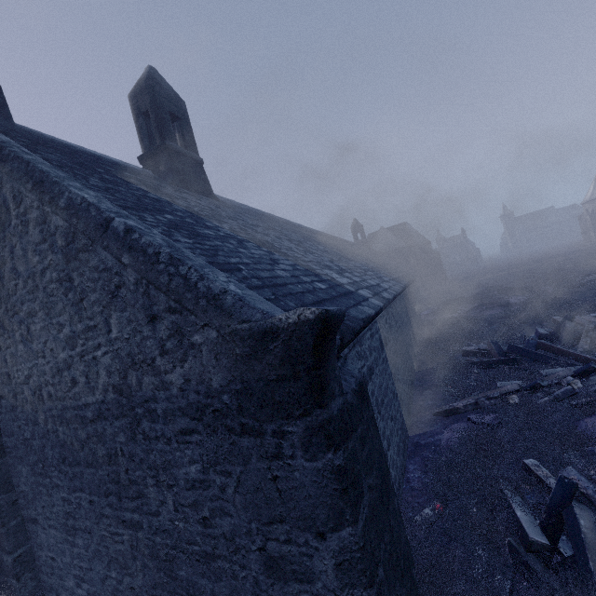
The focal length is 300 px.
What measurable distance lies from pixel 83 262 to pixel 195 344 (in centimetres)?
167

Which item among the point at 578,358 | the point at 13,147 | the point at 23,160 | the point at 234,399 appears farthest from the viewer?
the point at 578,358

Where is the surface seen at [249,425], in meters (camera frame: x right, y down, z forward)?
(-0.38, 0.99, 2.33)

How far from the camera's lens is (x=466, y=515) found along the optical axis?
12.3ft

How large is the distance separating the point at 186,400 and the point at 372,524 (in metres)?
1.80

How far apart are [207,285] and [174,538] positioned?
2530 millimetres

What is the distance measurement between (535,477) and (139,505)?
4.81m

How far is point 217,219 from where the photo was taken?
710 cm

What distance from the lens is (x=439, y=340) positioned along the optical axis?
13.4 meters

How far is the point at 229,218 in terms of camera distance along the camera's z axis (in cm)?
813

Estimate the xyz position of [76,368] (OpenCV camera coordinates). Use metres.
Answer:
(-2.50, 0.79, 3.36)

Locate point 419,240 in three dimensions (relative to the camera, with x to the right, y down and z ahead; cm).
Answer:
(2044, -963, 5012)

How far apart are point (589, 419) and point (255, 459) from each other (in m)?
5.38

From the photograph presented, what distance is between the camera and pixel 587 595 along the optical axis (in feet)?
8.37

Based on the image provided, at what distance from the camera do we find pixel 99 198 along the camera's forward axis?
10.8 feet

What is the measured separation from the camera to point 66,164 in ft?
17.3

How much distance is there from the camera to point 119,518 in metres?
3.31

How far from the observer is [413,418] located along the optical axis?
7125 millimetres

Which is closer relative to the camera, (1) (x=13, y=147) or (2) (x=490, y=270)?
(1) (x=13, y=147)

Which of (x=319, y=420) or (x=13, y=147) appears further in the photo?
(x=13, y=147)

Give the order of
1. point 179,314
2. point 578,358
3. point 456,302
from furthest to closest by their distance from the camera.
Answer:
point 456,302
point 578,358
point 179,314

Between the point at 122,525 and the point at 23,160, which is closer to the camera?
the point at 122,525

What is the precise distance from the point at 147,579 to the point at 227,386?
8.61 feet
